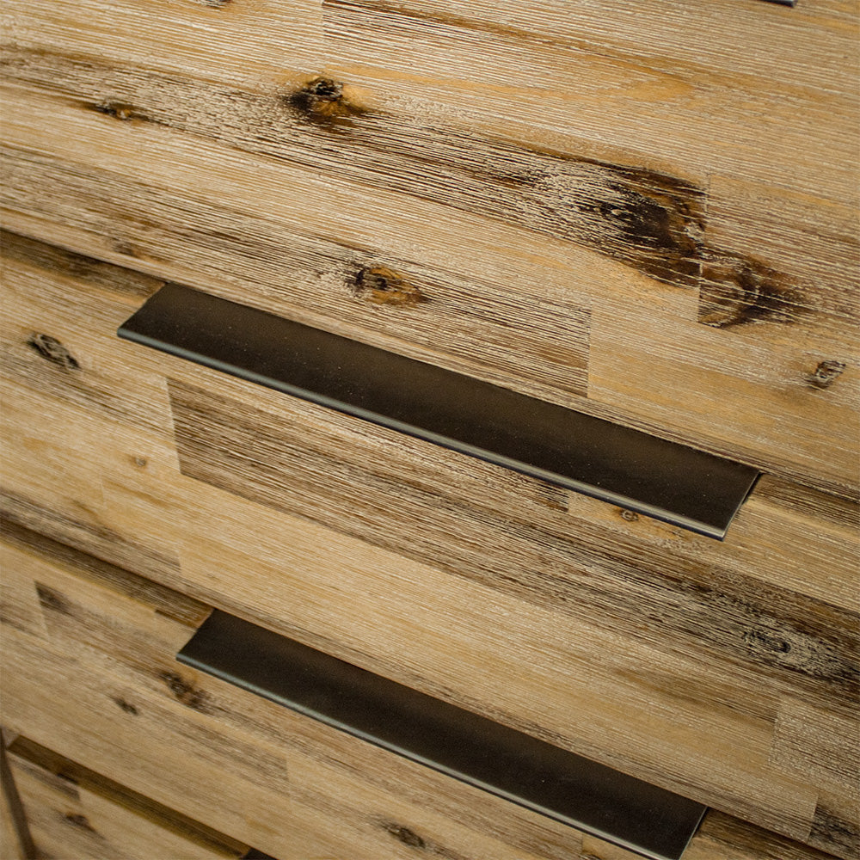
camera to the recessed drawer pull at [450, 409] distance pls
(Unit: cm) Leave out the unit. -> 61.8
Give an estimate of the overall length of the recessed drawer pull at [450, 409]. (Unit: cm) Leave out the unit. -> 24.0
